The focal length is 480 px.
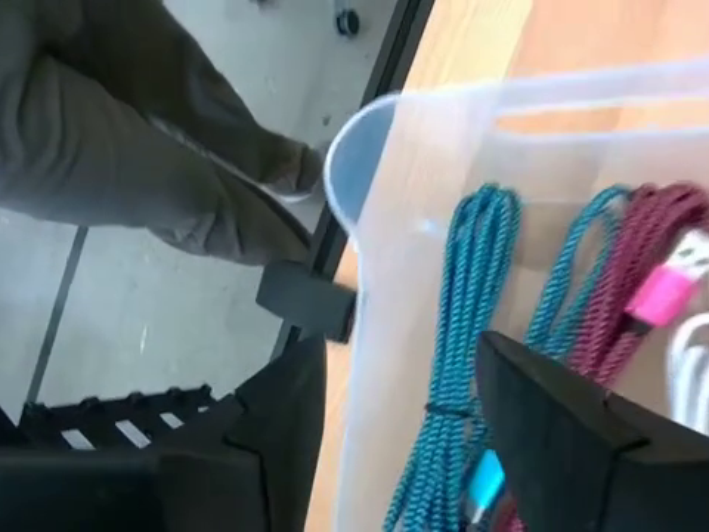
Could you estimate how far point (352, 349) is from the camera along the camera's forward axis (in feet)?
0.715

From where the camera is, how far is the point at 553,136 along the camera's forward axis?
0.597 ft

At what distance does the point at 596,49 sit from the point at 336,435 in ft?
0.626

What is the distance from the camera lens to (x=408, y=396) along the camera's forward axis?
0.201 meters

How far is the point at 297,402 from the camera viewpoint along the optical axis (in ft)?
0.242

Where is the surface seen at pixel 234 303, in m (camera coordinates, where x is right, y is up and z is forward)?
(-0.347, -0.109, 1.375)

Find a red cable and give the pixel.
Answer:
[618,281]

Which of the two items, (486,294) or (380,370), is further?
(380,370)

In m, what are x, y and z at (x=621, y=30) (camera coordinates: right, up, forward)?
(0.097, 0.086, 0.174)

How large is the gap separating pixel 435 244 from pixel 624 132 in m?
0.080

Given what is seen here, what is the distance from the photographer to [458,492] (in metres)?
0.161

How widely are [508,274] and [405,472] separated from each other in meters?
0.083

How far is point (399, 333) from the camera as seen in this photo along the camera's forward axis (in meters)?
0.207

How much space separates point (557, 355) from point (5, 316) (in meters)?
2.475

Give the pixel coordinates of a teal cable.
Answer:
(463, 319)

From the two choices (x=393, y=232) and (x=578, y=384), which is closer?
(x=578, y=384)

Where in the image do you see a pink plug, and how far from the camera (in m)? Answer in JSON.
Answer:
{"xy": [669, 287], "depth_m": 0.136}

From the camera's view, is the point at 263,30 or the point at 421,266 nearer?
the point at 421,266

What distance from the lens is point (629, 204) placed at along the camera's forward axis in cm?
15.3

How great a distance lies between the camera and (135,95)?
687 millimetres
